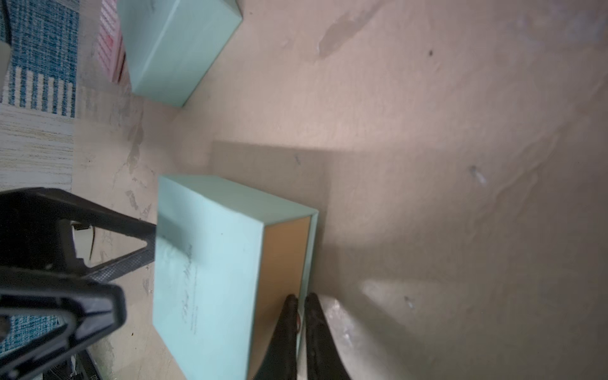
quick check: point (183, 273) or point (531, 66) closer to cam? Point (531, 66).
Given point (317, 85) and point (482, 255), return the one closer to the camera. Point (482, 255).
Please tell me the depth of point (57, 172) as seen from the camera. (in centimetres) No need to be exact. 47 cm.
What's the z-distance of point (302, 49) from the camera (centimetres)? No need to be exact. 12 cm.
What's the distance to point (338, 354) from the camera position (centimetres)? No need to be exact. 7 cm.
